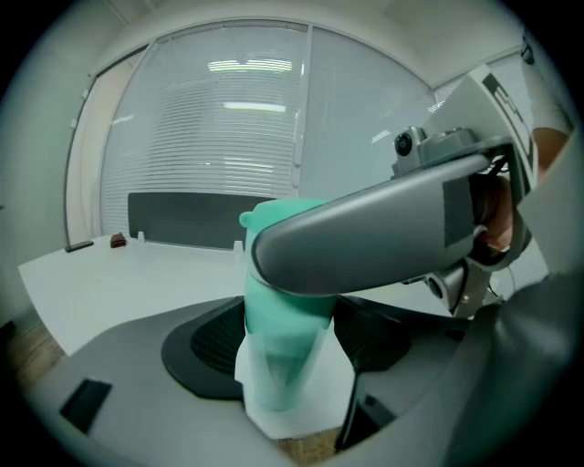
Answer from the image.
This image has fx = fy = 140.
The distance between the lens and the spot at <172, 259> is forty-three centimetres.
From the spot at <246, 119> to the spot at <169, 276> it is seventy-two centimetres.
In this image, the depth of the spot at <238, 271> is roughly forty-five centimetres.
